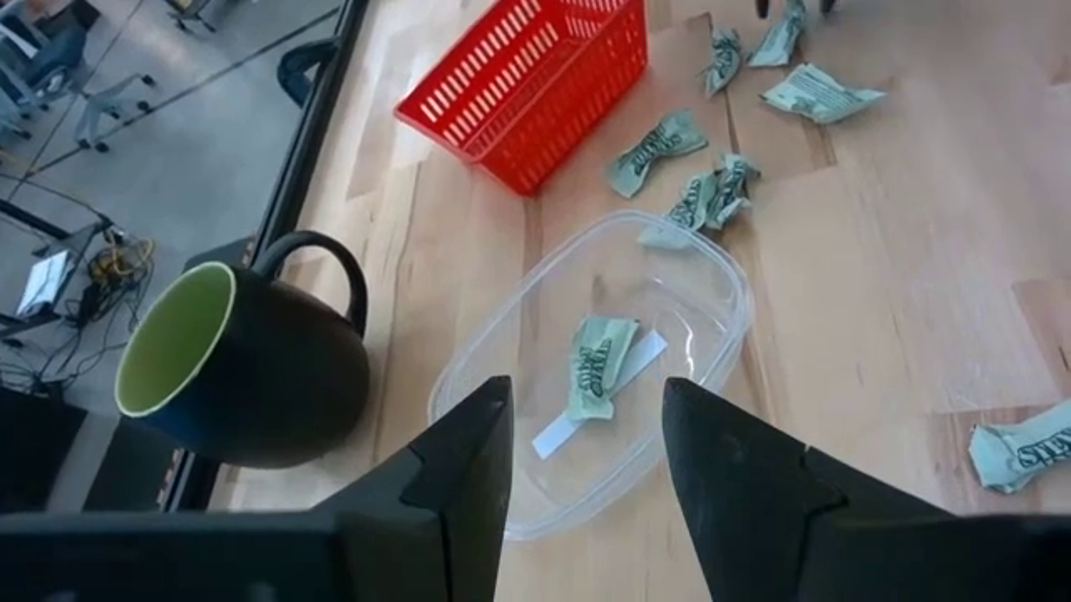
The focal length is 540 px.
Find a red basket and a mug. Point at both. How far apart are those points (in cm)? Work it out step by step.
Red basket: pixel (511, 126), depth ≈ 30.5 cm
Mug: pixel (243, 365), depth ≈ 25.4 cm
Difference in the image plane ≈ 17.9 cm
Depth difference = 30.5 − 25.4 = 5.1 cm
Total distance = √(difference in the image plane² + depth difference²) = √(17.9² + 5.1²) = 18.6 cm
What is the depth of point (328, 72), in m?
0.540
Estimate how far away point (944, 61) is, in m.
0.266
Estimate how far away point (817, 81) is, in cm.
28.4
